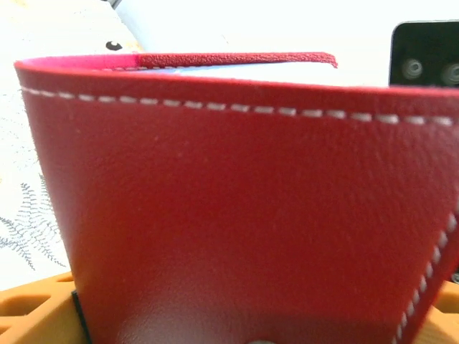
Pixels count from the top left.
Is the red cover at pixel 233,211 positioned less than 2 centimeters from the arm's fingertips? no
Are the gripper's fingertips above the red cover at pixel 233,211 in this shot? no
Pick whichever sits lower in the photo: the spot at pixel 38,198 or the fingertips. the fingertips
